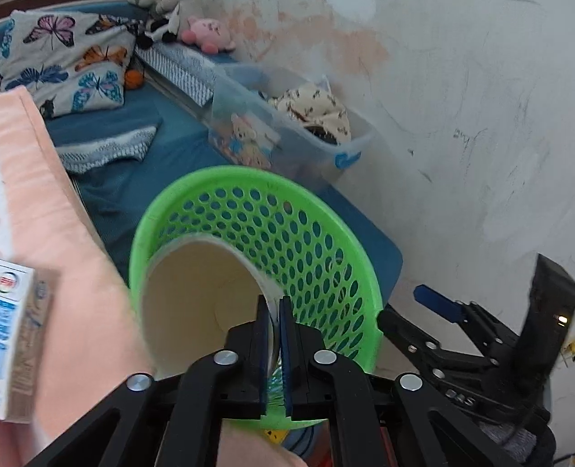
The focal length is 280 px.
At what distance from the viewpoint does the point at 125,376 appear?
0.148 meters

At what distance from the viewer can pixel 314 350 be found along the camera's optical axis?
0.089 metres

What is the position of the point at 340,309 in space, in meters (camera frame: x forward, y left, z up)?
(0.342, -0.068, -0.096)

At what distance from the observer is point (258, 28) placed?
820mm

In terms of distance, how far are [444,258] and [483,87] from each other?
1.774ft

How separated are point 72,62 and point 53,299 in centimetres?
100.9

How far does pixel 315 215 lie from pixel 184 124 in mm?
711

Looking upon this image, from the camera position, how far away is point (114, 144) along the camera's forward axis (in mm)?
660

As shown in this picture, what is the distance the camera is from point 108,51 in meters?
0.731

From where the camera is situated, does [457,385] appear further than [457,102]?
No

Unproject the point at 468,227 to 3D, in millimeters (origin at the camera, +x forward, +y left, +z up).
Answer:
(717, -553, 17)

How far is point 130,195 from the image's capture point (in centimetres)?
58.6

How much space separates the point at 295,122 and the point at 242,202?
1.085 ft

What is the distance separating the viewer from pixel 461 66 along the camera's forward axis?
532 mm

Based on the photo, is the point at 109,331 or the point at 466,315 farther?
the point at 466,315

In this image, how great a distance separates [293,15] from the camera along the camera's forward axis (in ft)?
2.386

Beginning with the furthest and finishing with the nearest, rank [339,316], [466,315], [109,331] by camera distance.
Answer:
[339,316]
[466,315]
[109,331]
